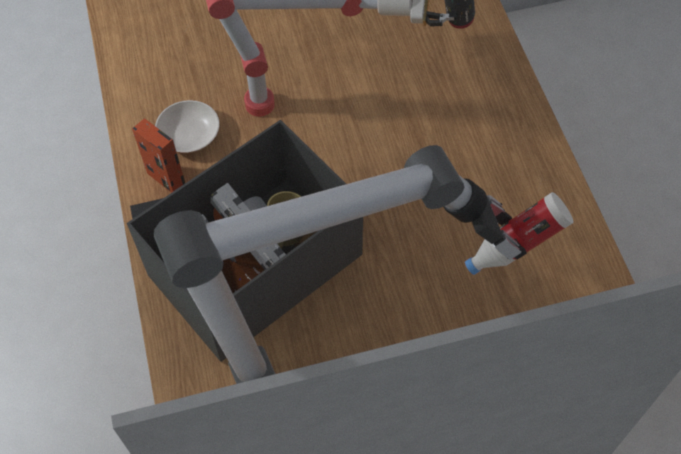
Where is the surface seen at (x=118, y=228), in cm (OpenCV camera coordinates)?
(-66.8, 0.5, 280.4)

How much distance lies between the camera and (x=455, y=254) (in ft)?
6.570

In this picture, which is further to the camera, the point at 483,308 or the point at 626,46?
the point at 626,46

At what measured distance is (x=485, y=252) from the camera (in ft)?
5.517

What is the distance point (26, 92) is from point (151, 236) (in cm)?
143.8

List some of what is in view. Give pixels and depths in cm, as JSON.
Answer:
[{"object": "box", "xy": [159, 155], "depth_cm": 196.6}, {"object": "bottle", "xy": [526, 231], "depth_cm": 164.0}]

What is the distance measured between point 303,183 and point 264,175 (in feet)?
0.284

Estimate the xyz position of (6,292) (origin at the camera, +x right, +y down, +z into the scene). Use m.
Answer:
(-0.968, 0.190, 2.700)

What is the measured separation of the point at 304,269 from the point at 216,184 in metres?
0.259

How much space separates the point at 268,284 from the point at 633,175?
1.541 metres

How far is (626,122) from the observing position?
2.985m

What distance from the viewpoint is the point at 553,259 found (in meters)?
1.993

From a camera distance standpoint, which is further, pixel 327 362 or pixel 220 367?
pixel 220 367

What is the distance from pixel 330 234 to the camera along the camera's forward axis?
5.969ft

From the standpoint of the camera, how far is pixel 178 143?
2.153 metres

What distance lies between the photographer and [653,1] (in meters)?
3.248

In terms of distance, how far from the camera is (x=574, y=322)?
4.847 feet
